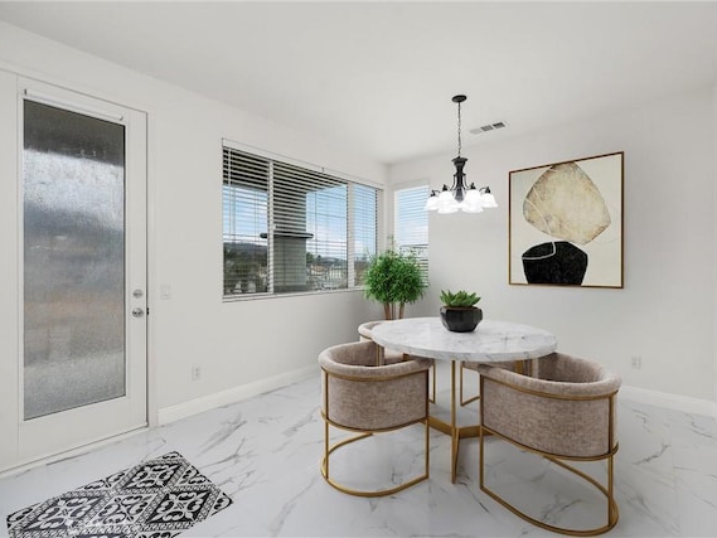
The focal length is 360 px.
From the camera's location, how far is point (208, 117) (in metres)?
3.19

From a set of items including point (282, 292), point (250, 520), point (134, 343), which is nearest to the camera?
point (250, 520)

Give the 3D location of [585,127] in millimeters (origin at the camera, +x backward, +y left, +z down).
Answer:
(-3462, -2206, -1370)

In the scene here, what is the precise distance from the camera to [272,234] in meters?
3.75

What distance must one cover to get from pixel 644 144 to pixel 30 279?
4.80 m

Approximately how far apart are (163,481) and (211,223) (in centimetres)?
196

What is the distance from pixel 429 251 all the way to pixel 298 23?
10.2 ft

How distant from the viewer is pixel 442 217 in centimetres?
454

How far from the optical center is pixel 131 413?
9.04ft

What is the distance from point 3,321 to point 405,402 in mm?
2414

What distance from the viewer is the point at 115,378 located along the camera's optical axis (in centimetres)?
269

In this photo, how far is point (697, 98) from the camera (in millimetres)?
2907

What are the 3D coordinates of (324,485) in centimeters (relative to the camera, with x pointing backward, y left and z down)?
(-206, 19, 123)

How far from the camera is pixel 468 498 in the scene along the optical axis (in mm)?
1923

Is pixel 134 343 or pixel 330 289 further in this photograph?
pixel 330 289

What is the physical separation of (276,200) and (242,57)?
147 centimetres

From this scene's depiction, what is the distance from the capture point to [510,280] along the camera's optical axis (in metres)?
3.94

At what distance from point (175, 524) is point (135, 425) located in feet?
4.15

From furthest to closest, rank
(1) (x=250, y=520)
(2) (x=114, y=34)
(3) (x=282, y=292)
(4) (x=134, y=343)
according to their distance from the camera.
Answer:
(3) (x=282, y=292) → (4) (x=134, y=343) → (2) (x=114, y=34) → (1) (x=250, y=520)

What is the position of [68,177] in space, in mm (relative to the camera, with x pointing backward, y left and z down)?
(-2483, 1925, -613)

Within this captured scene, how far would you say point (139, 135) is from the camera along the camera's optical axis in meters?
2.79

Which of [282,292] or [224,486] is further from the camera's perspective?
[282,292]

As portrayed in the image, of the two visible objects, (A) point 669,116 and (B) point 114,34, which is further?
(A) point 669,116
